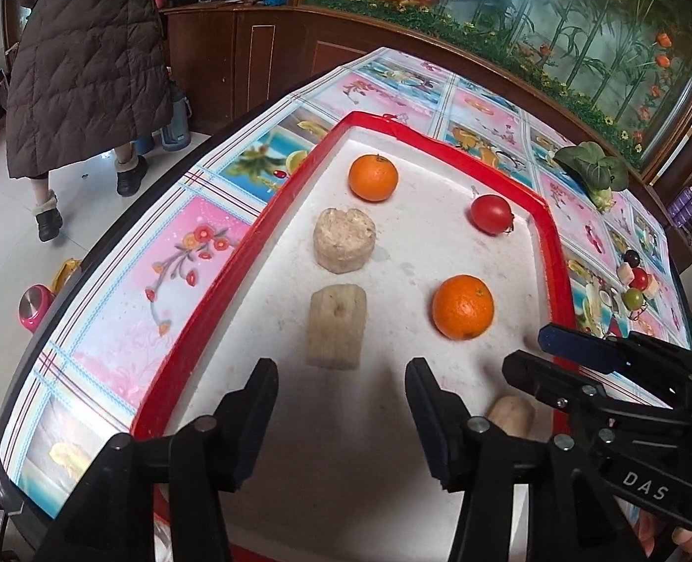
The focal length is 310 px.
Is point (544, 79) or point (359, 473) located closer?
point (359, 473)

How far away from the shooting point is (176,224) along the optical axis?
0.523ft

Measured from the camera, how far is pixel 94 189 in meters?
1.04

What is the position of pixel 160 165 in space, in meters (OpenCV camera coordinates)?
(-0.891, -0.563, 1.195)

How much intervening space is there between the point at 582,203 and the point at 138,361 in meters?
0.52

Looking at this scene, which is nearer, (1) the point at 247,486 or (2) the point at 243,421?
(2) the point at 243,421

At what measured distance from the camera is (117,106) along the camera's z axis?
666 mm

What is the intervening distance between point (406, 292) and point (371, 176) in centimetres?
8.0

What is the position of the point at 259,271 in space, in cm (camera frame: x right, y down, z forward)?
(-4.8, -0.5, 16.3)

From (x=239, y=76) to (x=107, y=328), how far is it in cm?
141.1

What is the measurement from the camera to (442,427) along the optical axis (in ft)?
0.25

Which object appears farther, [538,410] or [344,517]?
[538,410]

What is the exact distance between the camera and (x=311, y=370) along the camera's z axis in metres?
0.14

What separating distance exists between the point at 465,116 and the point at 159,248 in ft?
1.36

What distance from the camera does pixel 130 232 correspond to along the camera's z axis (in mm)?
146

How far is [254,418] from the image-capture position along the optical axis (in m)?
0.08

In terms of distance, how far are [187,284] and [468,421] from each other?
5.70 inches

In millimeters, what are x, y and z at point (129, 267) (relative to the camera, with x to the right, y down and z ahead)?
(-119, -8, 138)

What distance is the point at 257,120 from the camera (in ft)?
0.74

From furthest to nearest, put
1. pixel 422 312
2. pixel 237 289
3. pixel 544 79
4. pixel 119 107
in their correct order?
1. pixel 544 79
2. pixel 119 107
3. pixel 422 312
4. pixel 237 289

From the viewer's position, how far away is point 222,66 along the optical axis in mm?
1034

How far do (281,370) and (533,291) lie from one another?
193 mm

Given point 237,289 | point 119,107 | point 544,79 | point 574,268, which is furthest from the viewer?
point 544,79
